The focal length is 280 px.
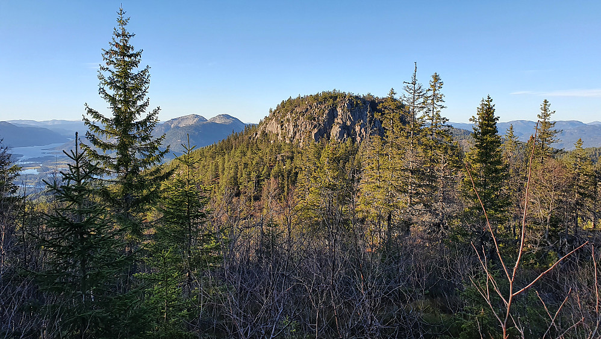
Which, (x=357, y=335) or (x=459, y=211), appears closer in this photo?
(x=357, y=335)

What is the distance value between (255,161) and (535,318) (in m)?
49.6

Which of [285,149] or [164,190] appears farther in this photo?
[285,149]

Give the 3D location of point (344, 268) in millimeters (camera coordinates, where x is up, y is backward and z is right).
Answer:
(-1779, -5055, 795)

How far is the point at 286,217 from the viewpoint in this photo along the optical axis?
17.4ft

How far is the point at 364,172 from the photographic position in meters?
22.4

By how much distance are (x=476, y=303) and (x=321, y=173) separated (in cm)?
1457

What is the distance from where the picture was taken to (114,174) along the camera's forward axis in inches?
478

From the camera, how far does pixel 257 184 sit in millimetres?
51562

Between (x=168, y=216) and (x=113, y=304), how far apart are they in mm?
4955

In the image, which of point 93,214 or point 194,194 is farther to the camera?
point 194,194

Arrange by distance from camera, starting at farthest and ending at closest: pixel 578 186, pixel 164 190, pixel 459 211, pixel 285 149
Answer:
pixel 285 149 > pixel 578 186 > pixel 459 211 > pixel 164 190

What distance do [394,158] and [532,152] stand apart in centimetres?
1968

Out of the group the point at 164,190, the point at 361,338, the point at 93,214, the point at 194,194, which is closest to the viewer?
the point at 361,338

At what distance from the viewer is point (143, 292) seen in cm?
732

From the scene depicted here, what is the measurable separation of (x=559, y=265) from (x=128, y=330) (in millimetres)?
19155

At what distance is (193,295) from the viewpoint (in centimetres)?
835

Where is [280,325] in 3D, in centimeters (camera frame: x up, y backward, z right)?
(-266, -480, -34)

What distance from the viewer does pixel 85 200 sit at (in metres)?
5.72

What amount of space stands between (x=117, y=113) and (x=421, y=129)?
709 inches

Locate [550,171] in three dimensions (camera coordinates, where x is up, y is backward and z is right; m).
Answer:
(-0.16, -21.64, 19.20)

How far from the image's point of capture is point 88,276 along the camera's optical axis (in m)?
4.98

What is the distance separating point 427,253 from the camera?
1444 cm
